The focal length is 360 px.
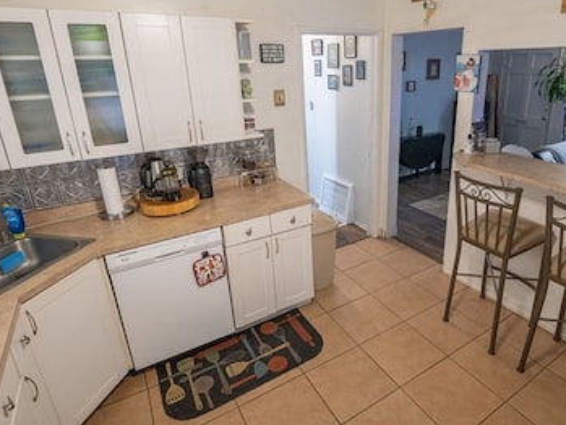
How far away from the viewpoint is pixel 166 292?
2.23m

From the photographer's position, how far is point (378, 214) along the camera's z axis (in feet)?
12.0

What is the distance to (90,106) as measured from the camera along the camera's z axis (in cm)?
218

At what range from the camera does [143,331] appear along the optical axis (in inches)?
89.4

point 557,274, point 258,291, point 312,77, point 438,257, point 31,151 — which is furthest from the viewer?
point 312,77

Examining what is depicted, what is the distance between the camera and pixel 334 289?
118 inches

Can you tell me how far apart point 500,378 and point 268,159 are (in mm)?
2177

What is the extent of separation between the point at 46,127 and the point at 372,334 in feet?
7.47

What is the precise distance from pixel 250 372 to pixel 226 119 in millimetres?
1576

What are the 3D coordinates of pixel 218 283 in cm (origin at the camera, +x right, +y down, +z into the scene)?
(-35, 42, 236)

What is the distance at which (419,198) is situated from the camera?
4693mm

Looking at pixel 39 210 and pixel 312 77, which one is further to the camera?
pixel 312 77

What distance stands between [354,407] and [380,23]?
2.94 metres

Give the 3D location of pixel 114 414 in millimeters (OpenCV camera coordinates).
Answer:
(-835, 1047, 2182)

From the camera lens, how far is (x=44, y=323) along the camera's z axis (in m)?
1.80

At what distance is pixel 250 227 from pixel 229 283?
377 mm

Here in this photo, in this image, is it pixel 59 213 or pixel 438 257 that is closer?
pixel 59 213

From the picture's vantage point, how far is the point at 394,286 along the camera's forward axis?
2939 millimetres

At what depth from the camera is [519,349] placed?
85.0 inches

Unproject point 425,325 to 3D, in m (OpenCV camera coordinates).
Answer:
(1.04, 0.79, 2.48)

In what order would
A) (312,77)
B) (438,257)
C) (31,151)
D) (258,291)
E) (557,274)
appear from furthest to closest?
(312,77) → (438,257) → (258,291) → (31,151) → (557,274)

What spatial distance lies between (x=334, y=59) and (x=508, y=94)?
333cm

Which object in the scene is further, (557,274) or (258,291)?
(258,291)
